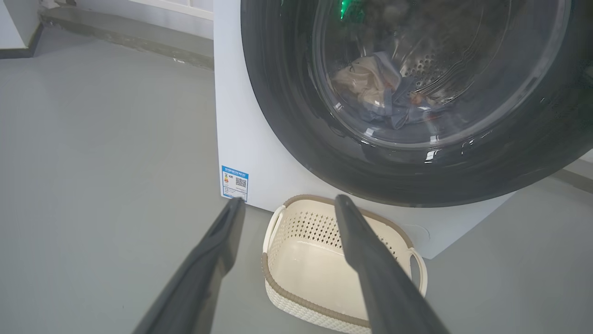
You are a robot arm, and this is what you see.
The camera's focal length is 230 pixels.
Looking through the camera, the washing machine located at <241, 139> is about 45.3 centimeters away.
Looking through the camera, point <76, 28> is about 105.8 centimeters away.
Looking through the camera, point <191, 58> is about 104.4 centimeters away.
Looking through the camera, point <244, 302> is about 43.2 centimeters away.
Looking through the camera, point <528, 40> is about 27.0 centimeters away.
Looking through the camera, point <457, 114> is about 35.6 centimeters away.
